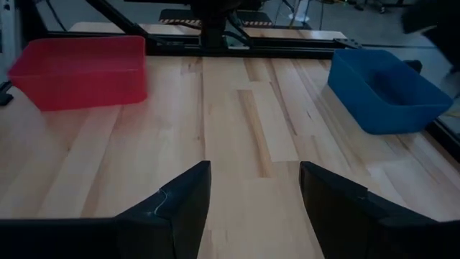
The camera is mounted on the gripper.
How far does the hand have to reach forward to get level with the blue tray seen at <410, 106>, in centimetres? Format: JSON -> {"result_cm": 23}
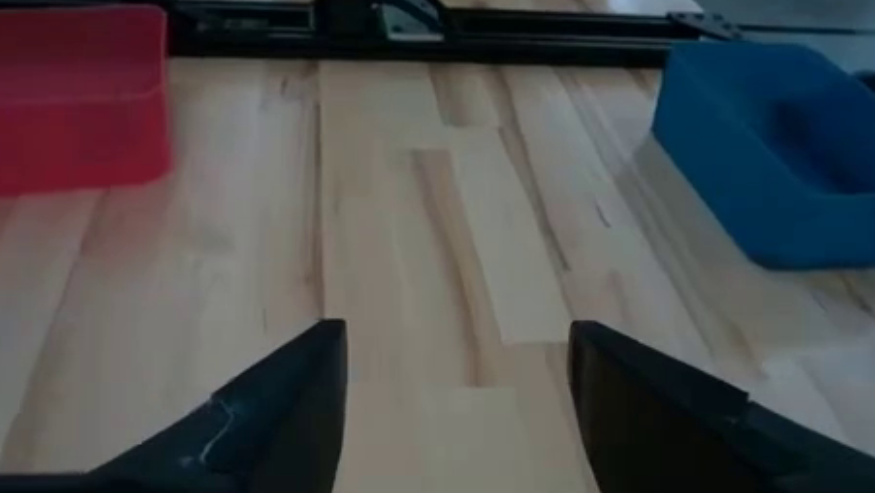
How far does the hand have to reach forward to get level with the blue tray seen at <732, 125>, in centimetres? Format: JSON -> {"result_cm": 30}
